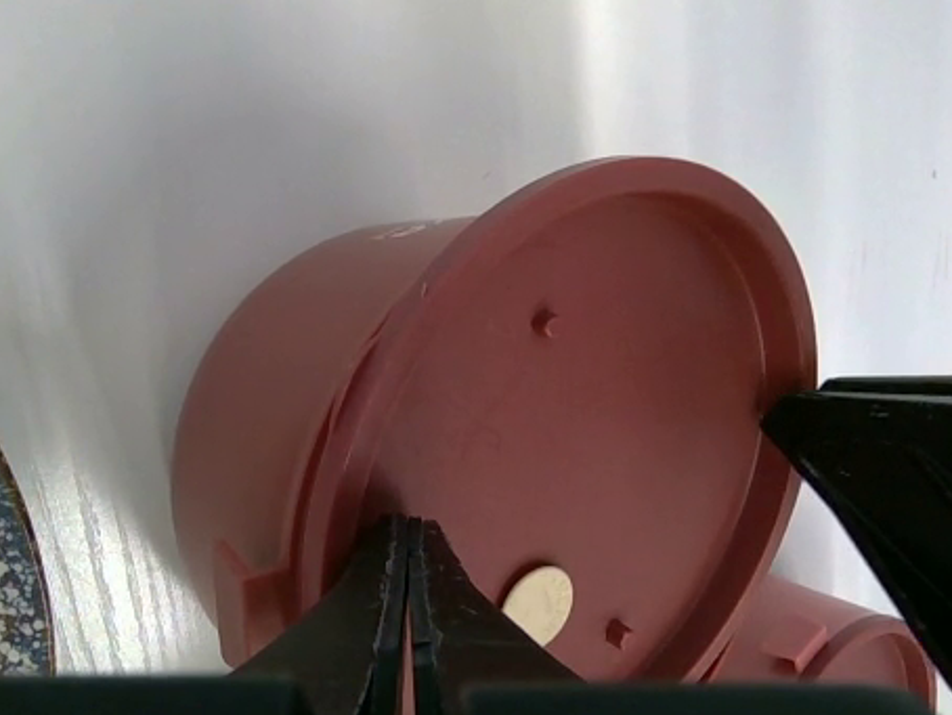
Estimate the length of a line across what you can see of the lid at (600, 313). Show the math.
True span ≈ 8.7 cm
Edge pixels: (528, 572), (643, 160)
Span in pixels = √((643 − 528)² + (572 − 160)²) = 428 px
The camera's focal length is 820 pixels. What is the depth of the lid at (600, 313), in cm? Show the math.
Distance = focal length × true span / span in pixels = 820 × 8.7 / 428 = 16.7 cm
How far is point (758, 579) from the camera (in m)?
0.217
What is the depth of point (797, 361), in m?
0.201
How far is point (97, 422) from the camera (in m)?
0.211
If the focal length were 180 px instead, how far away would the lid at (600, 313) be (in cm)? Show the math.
Distance = focal length × true span / span in pixels = 180 × 8.7 / 428 = 3.7 cm
